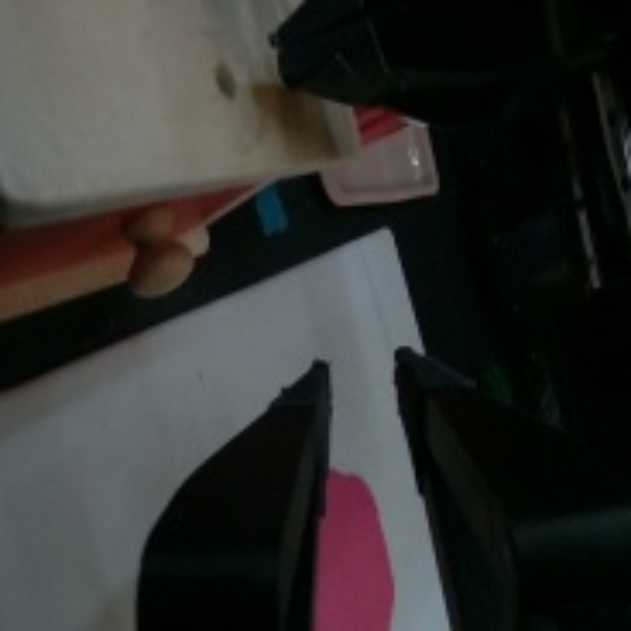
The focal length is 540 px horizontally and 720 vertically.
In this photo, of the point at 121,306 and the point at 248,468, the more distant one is the point at 121,306.
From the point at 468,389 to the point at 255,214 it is 18.6 cm.
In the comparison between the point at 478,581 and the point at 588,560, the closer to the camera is the point at 588,560.
